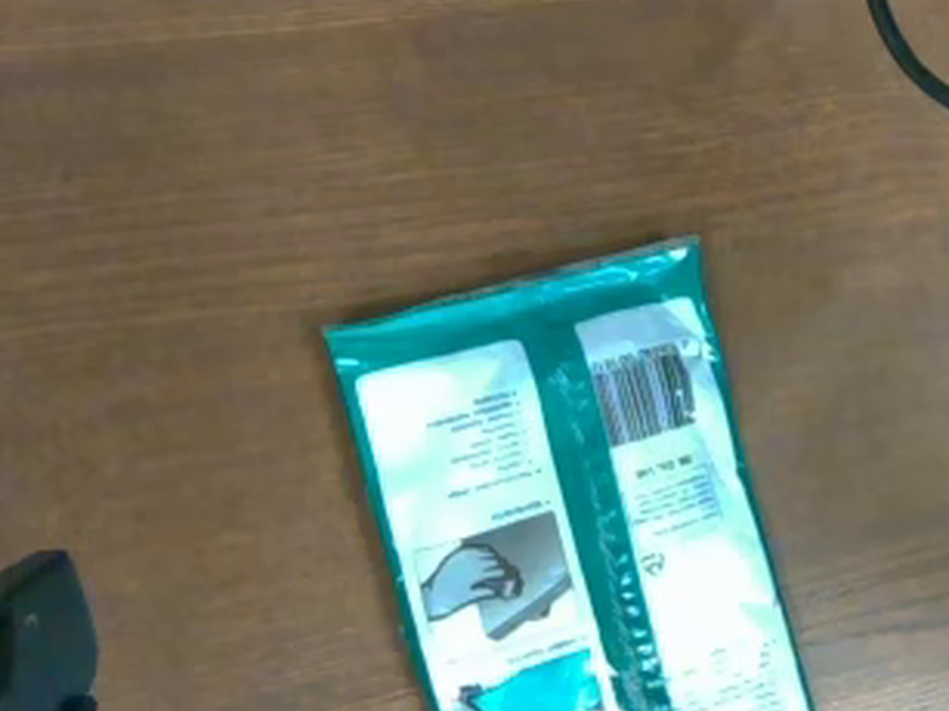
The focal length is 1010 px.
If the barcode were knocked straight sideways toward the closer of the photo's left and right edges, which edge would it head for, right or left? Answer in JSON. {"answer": "right"}
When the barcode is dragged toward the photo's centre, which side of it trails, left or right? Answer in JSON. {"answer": "right"}
